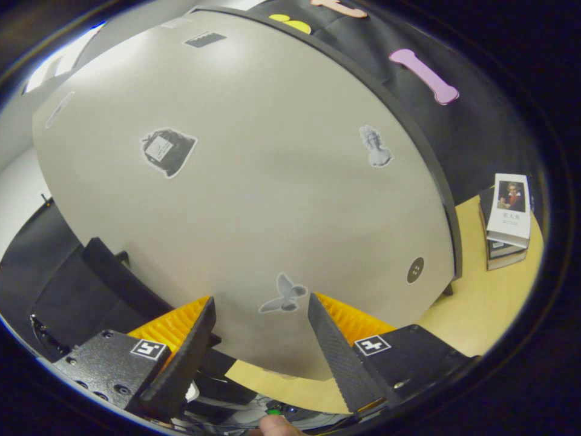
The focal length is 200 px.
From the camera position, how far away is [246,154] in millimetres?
146

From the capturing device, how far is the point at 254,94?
145mm

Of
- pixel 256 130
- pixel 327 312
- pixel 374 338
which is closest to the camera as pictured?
pixel 374 338

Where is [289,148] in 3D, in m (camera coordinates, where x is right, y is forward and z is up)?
(0.001, 0.155, 0.066)

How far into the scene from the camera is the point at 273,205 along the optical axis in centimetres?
15.4

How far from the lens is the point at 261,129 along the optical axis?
0.148m

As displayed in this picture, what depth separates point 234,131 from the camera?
0.142 m

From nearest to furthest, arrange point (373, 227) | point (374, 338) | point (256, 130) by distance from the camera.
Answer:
point (374, 338) → point (256, 130) → point (373, 227)

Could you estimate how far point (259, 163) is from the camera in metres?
0.149

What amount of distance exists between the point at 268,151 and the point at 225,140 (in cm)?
3.7

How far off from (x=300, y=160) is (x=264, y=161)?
0.030 m

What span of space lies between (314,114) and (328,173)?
0.219 feet

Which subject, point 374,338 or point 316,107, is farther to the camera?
point 316,107

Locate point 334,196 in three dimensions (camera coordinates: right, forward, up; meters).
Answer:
(0.040, 0.169, 0.021)

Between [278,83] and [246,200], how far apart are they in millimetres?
136

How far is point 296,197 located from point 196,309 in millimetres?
122

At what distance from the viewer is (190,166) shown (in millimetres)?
135

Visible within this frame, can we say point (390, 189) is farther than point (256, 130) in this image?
Yes

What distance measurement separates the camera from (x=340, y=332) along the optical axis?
3.42 inches

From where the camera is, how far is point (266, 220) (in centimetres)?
15.3

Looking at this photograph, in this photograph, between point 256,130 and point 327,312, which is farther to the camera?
point 256,130

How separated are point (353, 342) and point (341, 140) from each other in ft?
0.584

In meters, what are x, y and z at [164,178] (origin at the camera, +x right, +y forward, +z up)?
(-0.097, 0.129, 0.036)
